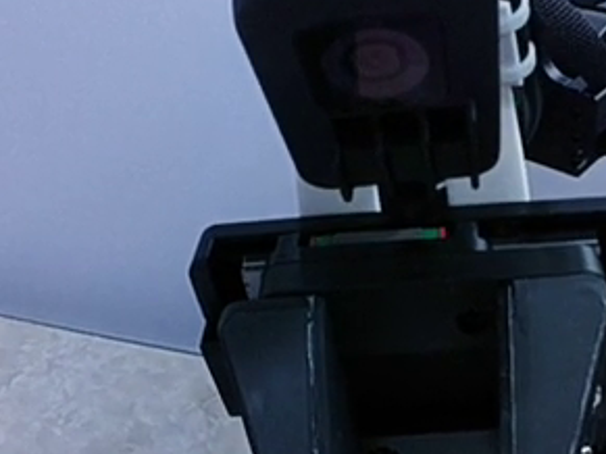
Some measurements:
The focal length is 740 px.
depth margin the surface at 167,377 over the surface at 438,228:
530 mm
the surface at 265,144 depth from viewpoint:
716 mm
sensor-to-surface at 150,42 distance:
703 mm
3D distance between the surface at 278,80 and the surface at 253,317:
45 mm
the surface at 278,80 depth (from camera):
135 mm
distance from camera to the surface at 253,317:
142 mm
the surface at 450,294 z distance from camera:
142 mm
